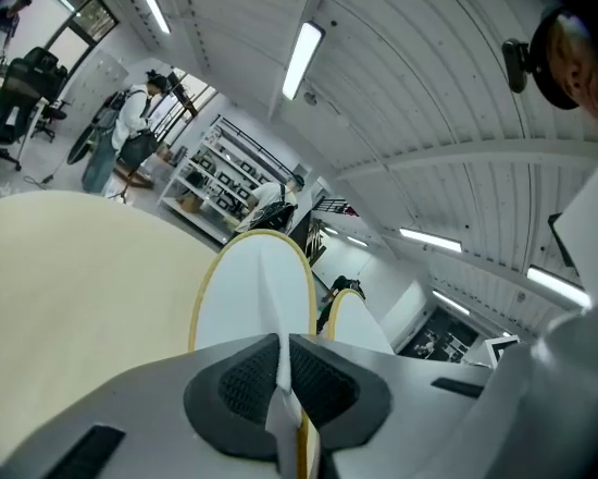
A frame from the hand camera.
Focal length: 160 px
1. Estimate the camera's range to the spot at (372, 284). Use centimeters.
498.3 centimeters
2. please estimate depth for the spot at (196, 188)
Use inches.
107.0 inches
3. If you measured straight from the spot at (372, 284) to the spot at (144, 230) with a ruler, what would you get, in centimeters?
559.2 centimeters
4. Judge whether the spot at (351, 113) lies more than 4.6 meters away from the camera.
No
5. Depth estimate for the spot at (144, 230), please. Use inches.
18.4 inches
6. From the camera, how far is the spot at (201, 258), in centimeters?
64.0 centimeters
